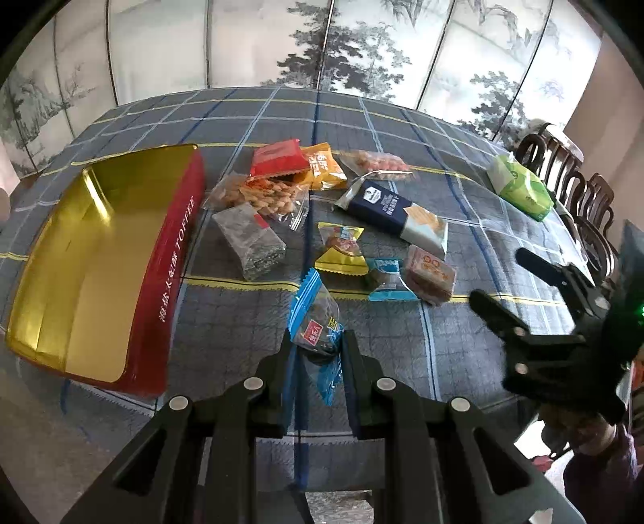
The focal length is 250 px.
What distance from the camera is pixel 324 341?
103 millimetres

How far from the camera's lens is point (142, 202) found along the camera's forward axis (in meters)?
0.22

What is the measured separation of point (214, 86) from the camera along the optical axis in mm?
795

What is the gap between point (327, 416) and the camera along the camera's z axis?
0.14 m

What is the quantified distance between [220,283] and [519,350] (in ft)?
0.71

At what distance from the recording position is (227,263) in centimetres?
19.5

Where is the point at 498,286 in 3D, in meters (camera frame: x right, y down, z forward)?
(0.200, 0.015, 0.227)

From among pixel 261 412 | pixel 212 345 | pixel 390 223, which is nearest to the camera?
pixel 261 412

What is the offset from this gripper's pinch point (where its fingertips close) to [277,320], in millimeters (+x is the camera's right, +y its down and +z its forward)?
(-31, -1, 44)

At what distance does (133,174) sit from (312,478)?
1.138ft

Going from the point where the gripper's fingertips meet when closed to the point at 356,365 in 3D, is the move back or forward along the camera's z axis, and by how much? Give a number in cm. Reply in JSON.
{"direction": "back", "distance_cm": 4.8}

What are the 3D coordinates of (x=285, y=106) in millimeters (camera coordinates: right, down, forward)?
(-70, -327, 403)

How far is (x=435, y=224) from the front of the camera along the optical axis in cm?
24.2

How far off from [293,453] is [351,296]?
0.12m

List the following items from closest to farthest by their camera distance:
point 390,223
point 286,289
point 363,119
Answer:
point 286,289 < point 390,223 < point 363,119

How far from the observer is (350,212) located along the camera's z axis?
241 millimetres

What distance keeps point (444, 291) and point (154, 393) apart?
0.23m

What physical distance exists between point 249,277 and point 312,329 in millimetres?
101

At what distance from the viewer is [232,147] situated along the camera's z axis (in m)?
0.30

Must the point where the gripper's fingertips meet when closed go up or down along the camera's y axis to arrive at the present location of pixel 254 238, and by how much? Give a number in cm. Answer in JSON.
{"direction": "up", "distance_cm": 6.1}

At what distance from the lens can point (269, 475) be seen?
114 millimetres

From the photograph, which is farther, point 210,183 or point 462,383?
point 210,183

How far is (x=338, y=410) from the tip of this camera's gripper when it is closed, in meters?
0.06

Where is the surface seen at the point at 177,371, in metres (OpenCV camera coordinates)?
(-0.100, 0.068, 0.142)

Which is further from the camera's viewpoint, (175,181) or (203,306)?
(175,181)

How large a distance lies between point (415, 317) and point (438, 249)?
0.255 ft
